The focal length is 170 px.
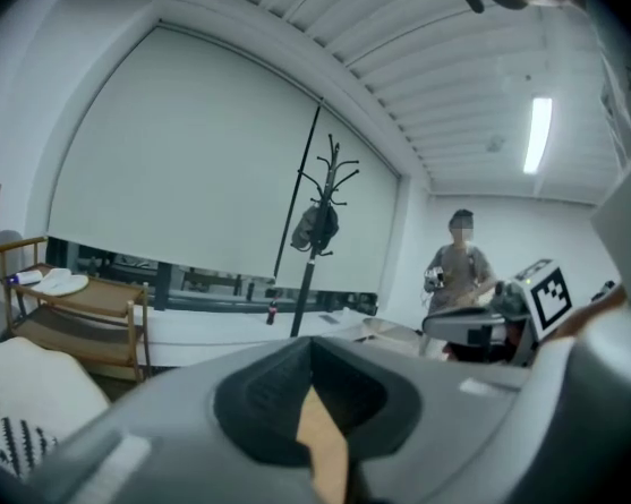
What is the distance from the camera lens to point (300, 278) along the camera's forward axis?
157.7 centimetres

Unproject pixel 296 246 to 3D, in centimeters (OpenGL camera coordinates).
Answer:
(-12.0, 3.6, -106.5)

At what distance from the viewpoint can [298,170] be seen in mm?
1034

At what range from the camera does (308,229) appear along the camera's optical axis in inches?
39.57

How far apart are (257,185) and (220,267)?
68.6cm

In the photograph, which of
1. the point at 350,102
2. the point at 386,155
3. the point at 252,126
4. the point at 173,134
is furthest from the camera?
the point at 386,155

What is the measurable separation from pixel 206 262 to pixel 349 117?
2080mm

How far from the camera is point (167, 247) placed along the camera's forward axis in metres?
0.88

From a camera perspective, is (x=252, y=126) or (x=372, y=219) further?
(x=372, y=219)

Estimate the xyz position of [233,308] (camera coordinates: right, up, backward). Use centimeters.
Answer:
(-69.3, -48.8, -132.7)

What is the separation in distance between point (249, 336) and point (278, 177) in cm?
127.7

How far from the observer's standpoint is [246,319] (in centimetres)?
128.7

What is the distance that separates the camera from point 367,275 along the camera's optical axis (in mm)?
2252

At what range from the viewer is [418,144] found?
2.10m

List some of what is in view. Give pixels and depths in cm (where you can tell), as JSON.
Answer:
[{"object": "long white ceiling strip lamp", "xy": [537, 134]}, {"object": "large pale roller blind", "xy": [195, 160], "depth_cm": 91.8}]

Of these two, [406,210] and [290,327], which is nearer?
[290,327]

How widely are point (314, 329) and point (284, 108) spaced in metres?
2.05

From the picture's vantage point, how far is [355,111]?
156.1 cm
